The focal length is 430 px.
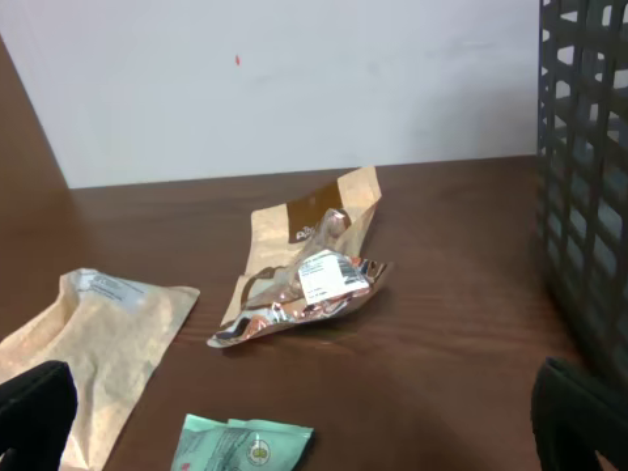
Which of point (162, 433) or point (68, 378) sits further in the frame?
point (162, 433)

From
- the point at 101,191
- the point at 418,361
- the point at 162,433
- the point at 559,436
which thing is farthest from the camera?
the point at 101,191

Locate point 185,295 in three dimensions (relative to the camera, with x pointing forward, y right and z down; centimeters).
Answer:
(40.0, -12.5, 5.7)

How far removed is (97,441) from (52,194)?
1.743 feet

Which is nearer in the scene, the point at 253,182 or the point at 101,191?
the point at 253,182

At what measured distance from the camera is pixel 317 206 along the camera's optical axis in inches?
18.57

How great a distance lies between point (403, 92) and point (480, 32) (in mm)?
108

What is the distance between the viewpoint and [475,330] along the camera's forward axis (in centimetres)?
33.5

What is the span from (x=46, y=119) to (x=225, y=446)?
0.643m

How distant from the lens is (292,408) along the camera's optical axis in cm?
29.2

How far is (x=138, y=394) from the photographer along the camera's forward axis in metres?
0.313

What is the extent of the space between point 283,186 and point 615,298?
0.427 metres

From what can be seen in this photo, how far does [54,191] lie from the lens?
2.210ft

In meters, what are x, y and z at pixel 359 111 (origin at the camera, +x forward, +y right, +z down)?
(0.588, 0.060, -0.169)

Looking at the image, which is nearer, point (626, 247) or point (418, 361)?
point (626, 247)

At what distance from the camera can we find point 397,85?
1.856 ft

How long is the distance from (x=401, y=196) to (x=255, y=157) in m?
0.233

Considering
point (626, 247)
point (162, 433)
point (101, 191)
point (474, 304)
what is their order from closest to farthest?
point (626, 247) < point (162, 433) < point (474, 304) < point (101, 191)

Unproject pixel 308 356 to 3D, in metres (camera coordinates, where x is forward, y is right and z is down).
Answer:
(0.330, -0.005, 0.094)

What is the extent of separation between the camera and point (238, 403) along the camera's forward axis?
0.981 ft

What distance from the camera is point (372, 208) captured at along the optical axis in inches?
17.03

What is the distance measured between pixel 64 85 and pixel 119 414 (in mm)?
535

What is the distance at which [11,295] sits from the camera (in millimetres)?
452
